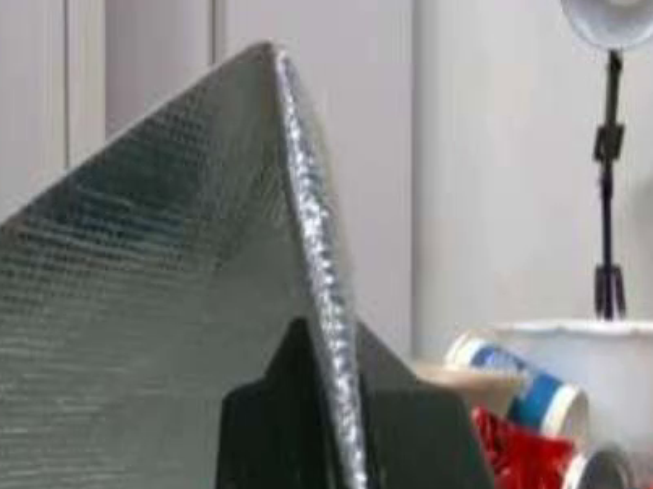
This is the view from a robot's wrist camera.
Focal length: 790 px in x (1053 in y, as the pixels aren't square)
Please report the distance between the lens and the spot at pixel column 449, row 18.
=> 152.2 cm
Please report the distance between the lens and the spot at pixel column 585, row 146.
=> 121.4 cm
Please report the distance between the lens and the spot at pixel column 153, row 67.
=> 131.0 cm
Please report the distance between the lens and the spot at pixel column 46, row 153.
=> 117.8 cm
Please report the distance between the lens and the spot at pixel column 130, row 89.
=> 128.7 cm
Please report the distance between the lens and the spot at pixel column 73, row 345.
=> 17.7 cm
